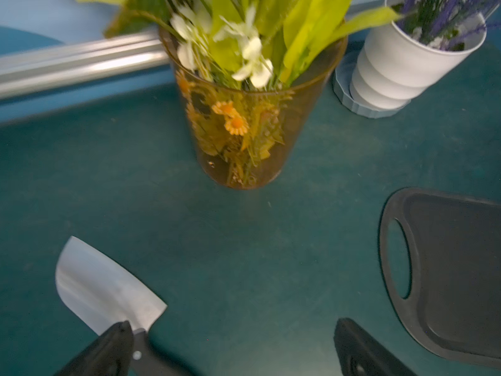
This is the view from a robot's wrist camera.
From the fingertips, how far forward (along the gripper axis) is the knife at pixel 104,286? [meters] approx. 0.119 meters
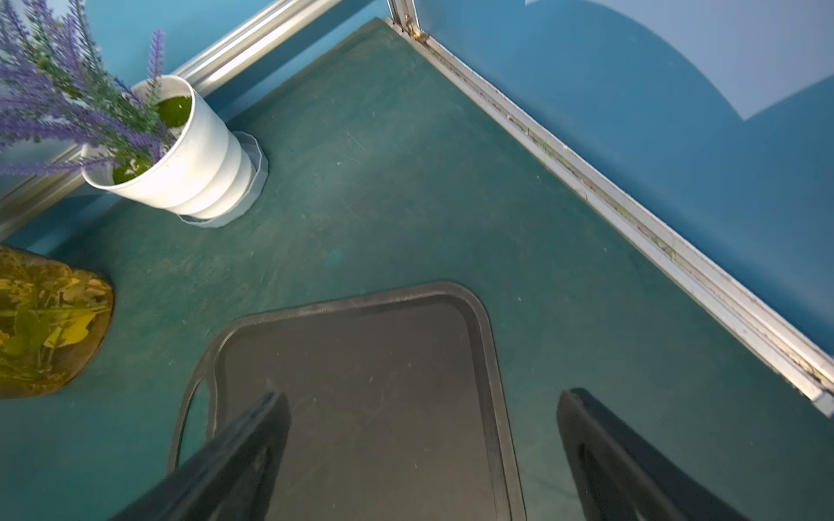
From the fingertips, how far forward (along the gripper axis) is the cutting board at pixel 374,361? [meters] approx. 0.144 meters
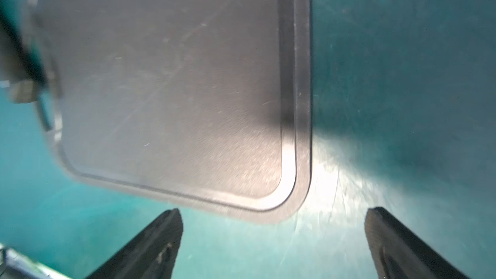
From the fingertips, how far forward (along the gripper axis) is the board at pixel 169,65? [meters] approx. 0.101 meters
